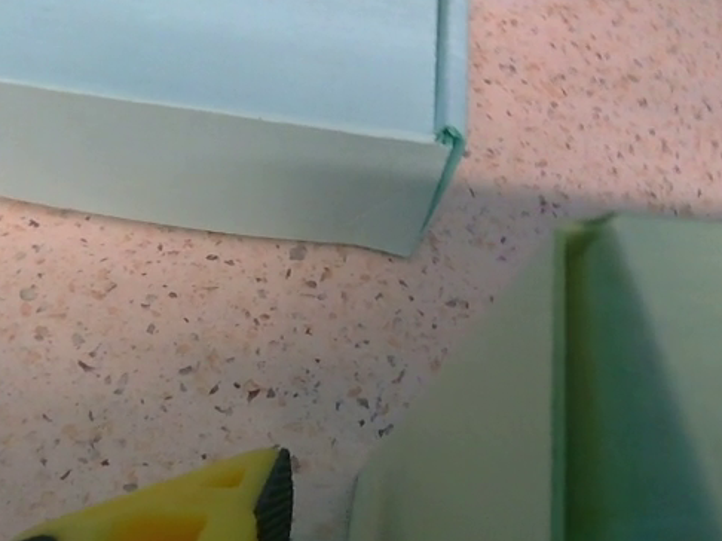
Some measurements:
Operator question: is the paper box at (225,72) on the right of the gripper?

no

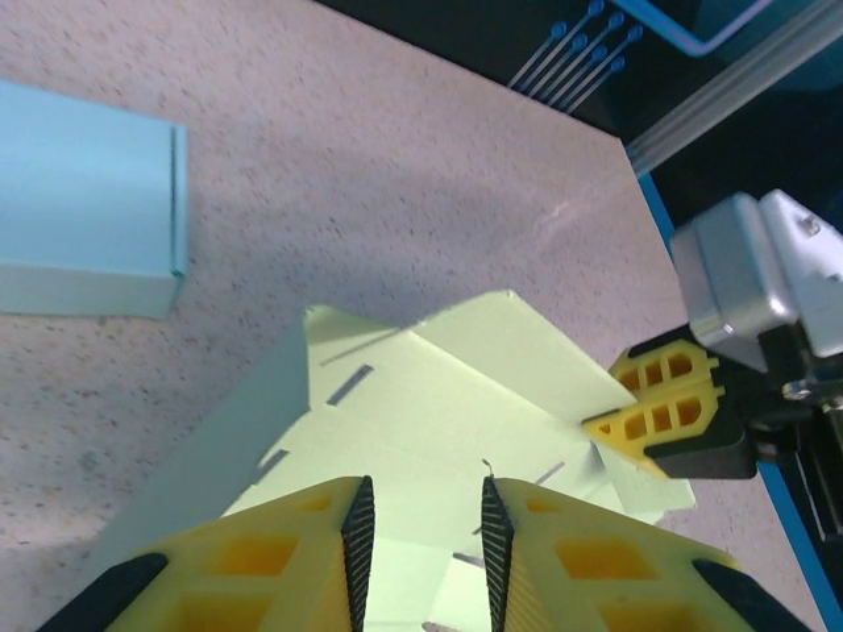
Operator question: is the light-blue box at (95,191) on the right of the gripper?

no

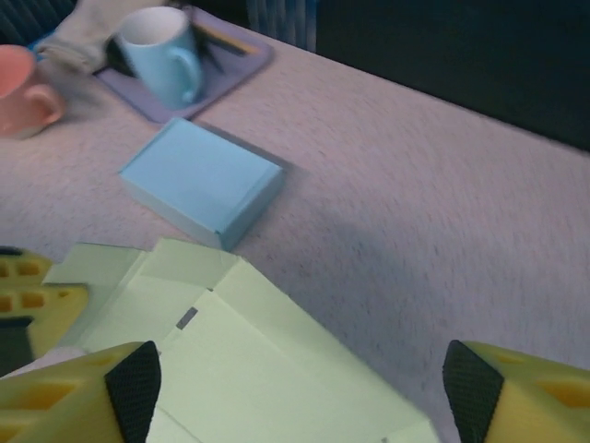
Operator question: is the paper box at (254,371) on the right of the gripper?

no

